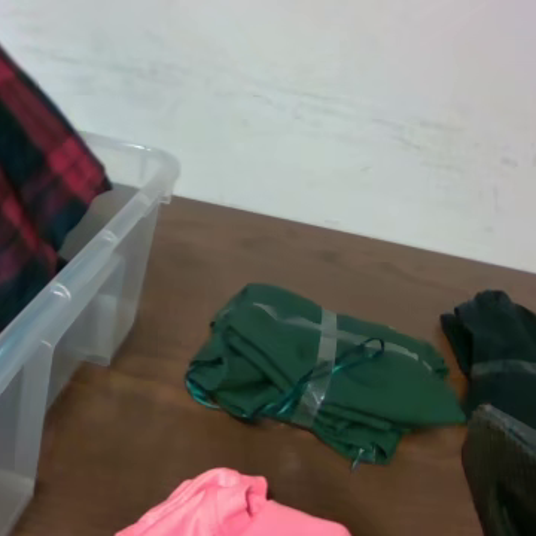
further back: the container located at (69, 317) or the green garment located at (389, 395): green garment
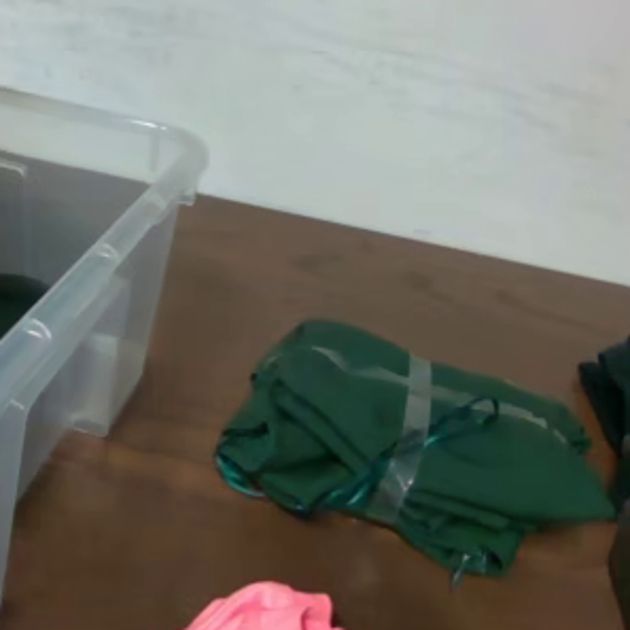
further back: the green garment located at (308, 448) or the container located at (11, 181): container
